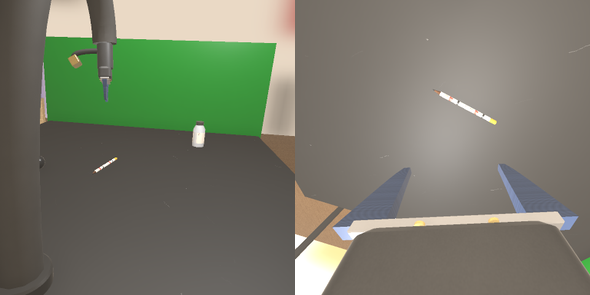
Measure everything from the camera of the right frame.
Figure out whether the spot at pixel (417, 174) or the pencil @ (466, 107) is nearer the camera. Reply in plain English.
The pencil @ (466, 107) is the nearer one.
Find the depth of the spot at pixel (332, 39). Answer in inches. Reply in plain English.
Approximately 11.2 inches.
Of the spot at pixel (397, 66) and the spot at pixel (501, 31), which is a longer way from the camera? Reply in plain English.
The spot at pixel (397, 66) is the farther one.
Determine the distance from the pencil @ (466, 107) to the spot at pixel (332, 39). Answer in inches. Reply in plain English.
They're about 11.3 inches apart.
